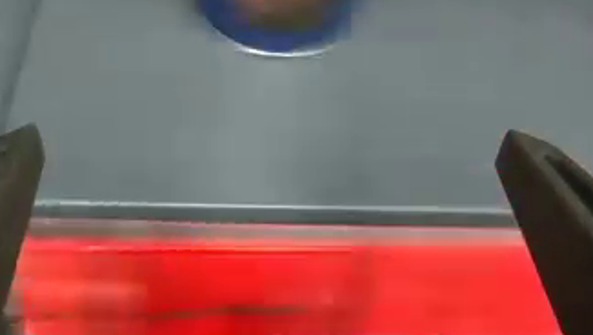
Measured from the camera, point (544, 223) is 109 mm away.
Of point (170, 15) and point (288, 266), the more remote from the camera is point (170, 15).
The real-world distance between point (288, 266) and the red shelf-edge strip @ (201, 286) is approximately 28 mm.
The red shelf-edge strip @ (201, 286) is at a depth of 183 mm.
